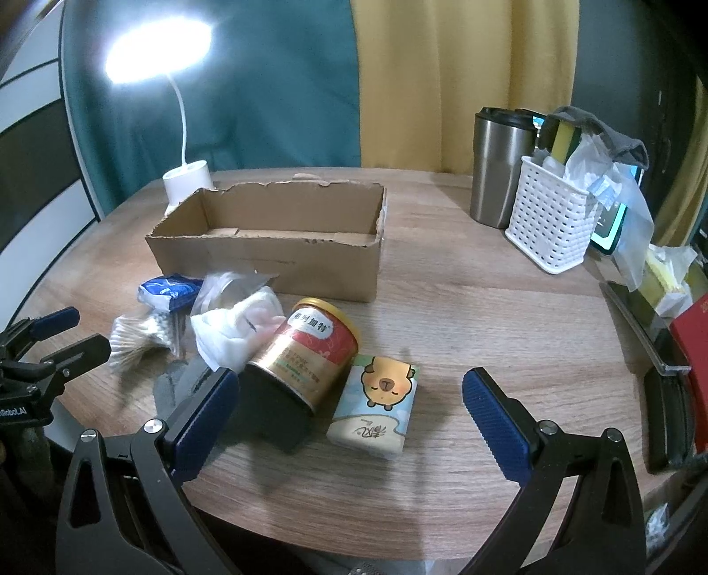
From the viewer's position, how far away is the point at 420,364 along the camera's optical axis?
204 millimetres

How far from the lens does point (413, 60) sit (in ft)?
1.112

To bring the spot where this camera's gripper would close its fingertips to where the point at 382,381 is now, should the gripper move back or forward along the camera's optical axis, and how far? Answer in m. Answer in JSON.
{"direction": "forward", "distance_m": 0.039}

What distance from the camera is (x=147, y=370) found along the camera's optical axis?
0.636ft

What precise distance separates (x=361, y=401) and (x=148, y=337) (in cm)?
19.1

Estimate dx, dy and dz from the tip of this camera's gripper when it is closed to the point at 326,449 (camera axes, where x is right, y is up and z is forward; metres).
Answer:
(-0.019, -0.070, 0.028)

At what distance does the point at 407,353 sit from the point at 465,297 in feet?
0.293

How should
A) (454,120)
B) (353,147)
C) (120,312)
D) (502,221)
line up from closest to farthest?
(120,312) < (502,221) < (454,120) < (353,147)

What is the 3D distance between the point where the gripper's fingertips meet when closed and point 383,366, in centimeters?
5.4

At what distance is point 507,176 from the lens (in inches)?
11.35

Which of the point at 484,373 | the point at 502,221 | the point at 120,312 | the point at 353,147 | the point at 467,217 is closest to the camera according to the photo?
the point at 484,373

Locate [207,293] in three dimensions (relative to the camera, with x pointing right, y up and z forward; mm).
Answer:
(-121, -4, 203)

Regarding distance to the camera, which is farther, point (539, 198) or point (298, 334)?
point (539, 198)

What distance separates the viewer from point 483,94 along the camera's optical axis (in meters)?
0.391

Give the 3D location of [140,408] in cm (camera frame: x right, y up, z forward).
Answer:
(-18.5, -10.5, 16.5)

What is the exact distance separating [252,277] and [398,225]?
211 mm

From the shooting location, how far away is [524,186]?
0.878 feet

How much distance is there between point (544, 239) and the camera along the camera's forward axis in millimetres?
260

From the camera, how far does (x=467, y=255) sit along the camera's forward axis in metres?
0.304

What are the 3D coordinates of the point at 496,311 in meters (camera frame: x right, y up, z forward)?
(0.138, -0.023, 0.238)

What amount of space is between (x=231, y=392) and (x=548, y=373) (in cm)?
23.7

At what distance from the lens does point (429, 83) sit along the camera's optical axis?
1.206 feet

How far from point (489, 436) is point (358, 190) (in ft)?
0.901

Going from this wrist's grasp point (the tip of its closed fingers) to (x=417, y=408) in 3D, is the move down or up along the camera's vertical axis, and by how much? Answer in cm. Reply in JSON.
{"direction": "down", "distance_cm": 4.9}

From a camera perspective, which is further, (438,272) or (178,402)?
(438,272)

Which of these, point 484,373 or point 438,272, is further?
point 438,272

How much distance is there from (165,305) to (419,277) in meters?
0.250
